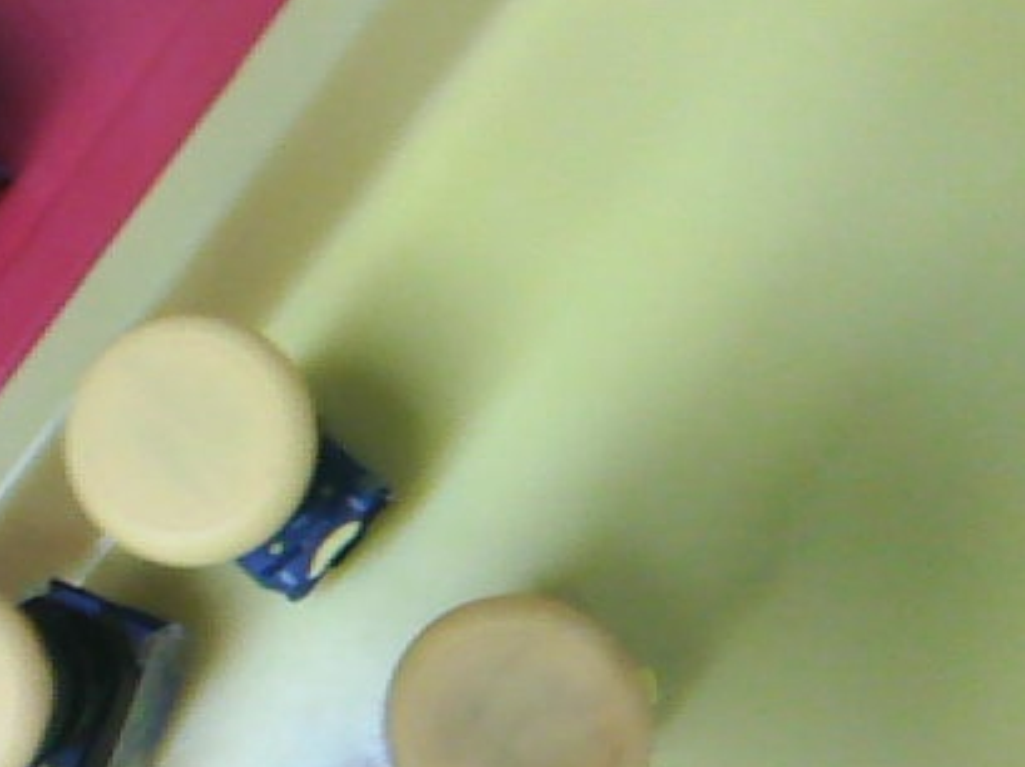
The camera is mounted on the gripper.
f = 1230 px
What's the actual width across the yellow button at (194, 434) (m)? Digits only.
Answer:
0.037
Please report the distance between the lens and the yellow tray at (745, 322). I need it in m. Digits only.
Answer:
0.242
